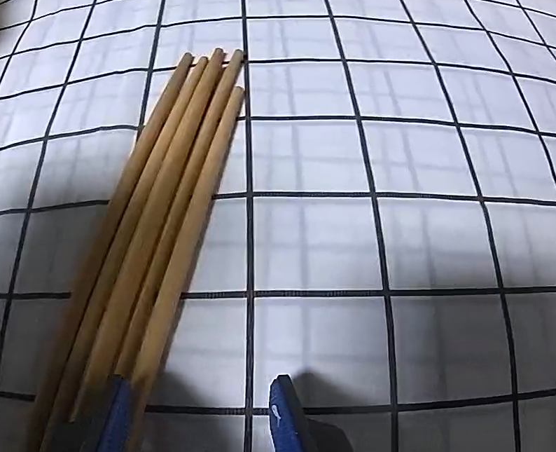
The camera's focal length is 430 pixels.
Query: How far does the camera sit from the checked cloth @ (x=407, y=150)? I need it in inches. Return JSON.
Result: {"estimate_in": 6.9}
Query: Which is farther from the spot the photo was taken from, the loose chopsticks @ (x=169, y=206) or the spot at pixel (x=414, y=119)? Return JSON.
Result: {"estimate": "spot at pixel (x=414, y=119)"}
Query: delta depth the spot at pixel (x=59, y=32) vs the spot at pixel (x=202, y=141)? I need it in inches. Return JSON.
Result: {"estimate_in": 2.0}
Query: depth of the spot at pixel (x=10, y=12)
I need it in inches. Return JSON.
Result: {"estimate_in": 9.4}
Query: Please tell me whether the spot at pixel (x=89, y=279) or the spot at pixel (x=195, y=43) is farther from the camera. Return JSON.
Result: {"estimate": "spot at pixel (x=195, y=43)"}
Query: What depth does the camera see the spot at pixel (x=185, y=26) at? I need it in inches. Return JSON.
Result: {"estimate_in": 8.5}
